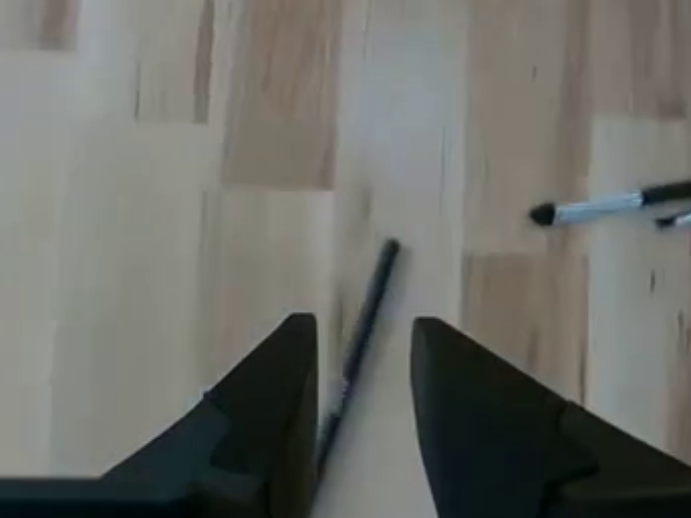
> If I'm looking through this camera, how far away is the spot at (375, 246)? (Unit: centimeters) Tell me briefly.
It's 21.9 centimetres away.
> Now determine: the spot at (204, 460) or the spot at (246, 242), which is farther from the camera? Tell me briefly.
The spot at (246, 242) is farther.
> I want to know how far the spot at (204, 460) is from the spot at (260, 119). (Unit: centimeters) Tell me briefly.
Estimated: 17.2 centimetres.
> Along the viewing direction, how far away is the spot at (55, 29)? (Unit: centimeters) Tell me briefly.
21.5 centimetres from the camera.
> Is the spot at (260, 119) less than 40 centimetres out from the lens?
Yes
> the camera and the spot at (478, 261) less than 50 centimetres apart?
Yes
